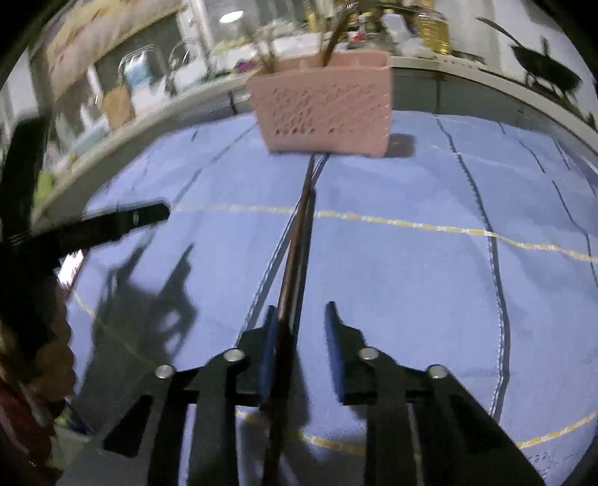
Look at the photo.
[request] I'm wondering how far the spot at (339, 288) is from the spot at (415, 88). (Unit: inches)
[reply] 34.2 in
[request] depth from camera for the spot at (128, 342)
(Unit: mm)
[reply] 143 mm
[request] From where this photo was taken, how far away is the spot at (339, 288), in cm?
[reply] 14.6 cm
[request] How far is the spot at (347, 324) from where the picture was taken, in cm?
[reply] 13.0 cm
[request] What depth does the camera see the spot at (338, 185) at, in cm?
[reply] 21.0 cm
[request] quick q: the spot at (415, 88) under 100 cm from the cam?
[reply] Yes
